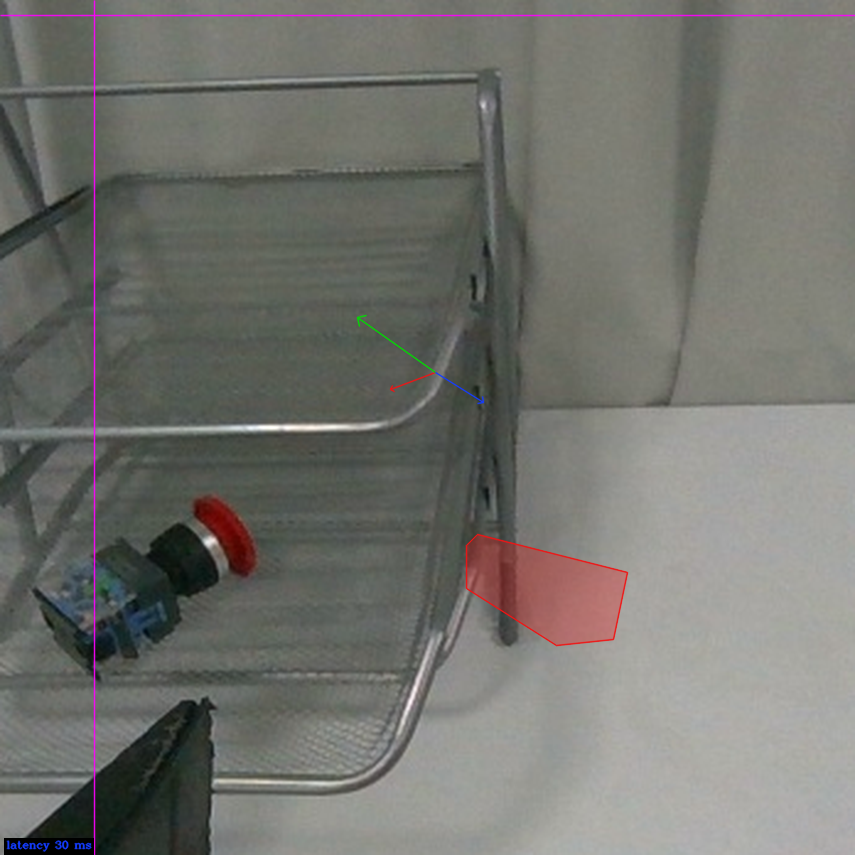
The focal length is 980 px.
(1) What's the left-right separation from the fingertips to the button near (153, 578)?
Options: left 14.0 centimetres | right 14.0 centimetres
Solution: left 14.0 centimetres
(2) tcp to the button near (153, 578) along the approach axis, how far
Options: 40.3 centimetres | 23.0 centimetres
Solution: 23.0 centimetres
